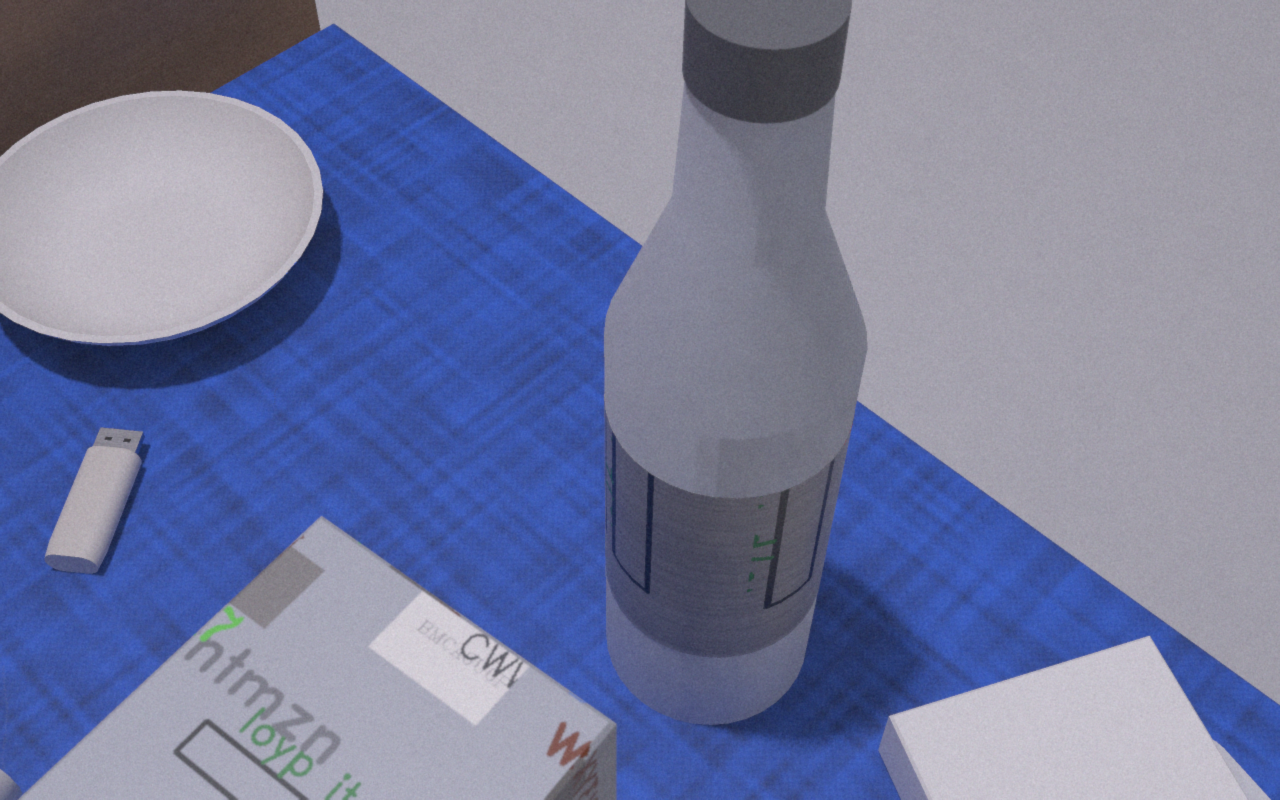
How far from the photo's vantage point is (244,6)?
0.629 m

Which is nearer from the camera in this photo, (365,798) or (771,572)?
(365,798)

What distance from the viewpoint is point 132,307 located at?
0.527m

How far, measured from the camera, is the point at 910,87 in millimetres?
1913

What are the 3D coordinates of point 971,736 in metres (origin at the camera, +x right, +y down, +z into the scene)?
(0.089, 0.091, 0.411)

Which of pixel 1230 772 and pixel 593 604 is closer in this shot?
pixel 1230 772

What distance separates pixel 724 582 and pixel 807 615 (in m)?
0.050

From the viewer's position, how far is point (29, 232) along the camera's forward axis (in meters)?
0.541

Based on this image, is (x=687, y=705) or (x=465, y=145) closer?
(x=687, y=705)

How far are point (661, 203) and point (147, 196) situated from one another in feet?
4.091

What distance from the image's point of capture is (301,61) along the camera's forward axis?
61.5 cm

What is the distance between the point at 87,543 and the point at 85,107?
184 millimetres

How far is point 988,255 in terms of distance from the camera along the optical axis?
173.6 centimetres

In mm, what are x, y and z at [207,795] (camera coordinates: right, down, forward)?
(-57, 52, 199)

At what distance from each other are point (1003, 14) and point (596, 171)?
2.006 feet

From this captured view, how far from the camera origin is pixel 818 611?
0.461 metres

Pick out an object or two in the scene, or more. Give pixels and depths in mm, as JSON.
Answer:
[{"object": "bowl", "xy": [151, 216], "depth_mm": 554}]

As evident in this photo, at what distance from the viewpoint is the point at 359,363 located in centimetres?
51.8
